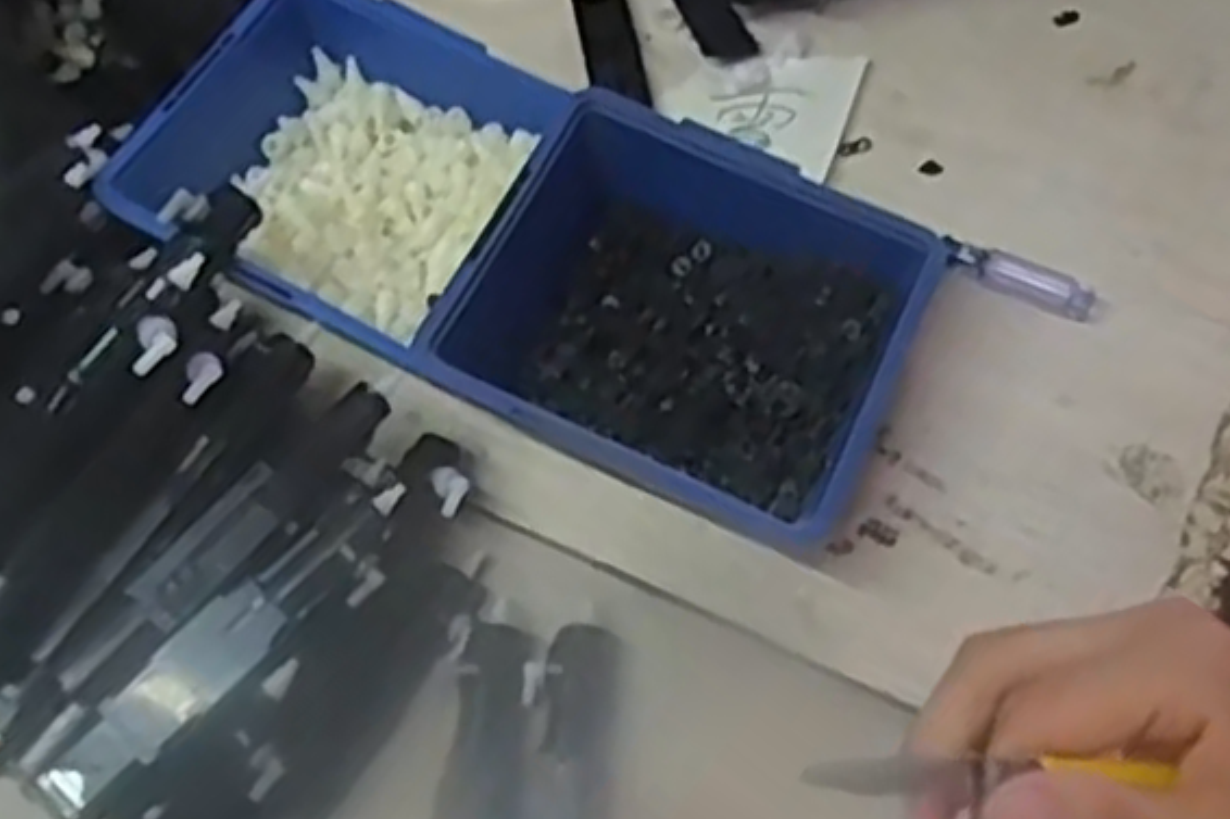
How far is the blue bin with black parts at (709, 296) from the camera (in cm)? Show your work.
Endpoints: (483, 238), (887, 422)
Real span ≈ 15.1 cm
Span in pixels = √((887 - 483)² + (422 - 238)²) = 444 px
Focal length ≈ 1340 px
Depth = focal length · real span / span in pixels = 1340 · 15.1 / 444 = 45.6 cm
